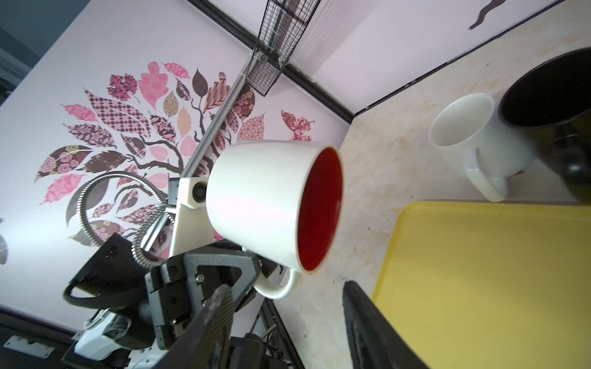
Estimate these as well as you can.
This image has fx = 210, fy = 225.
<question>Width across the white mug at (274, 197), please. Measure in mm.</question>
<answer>Roughly 103 mm</answer>
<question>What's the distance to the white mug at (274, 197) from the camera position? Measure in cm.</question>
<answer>Roughly 12.1 cm</answer>
